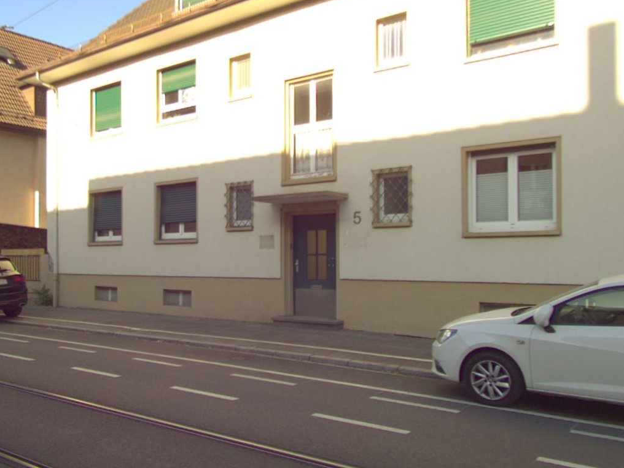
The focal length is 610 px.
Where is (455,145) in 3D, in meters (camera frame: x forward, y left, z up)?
(11.13, -2.40, 1.48)

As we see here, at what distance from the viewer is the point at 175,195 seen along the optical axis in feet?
48.7

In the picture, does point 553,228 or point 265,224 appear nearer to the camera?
point 553,228

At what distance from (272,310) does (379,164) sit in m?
3.71

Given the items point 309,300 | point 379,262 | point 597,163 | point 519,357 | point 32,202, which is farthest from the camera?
point 32,202

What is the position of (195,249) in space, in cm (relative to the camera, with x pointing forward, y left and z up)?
(1418, 274, -35)

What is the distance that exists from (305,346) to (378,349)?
47.3 inches

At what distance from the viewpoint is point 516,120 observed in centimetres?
1066

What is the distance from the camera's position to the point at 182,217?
14.7m

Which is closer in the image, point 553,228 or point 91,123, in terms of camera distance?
point 553,228

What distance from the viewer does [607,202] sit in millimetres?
9957

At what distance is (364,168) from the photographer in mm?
12007

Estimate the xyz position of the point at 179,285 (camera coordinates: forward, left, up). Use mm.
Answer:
(14515, 3203, -1220)

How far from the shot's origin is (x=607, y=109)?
10027 mm

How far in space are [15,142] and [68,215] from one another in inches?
389

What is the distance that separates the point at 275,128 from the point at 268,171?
881 mm

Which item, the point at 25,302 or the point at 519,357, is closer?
the point at 519,357

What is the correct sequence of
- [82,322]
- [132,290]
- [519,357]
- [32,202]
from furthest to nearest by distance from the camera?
1. [32,202]
2. [132,290]
3. [82,322]
4. [519,357]

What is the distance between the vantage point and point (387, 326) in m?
11.7

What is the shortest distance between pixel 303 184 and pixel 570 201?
481 centimetres

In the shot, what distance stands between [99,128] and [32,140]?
10.5m

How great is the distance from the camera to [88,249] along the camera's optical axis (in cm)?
1633

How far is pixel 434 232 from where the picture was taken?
11289 mm
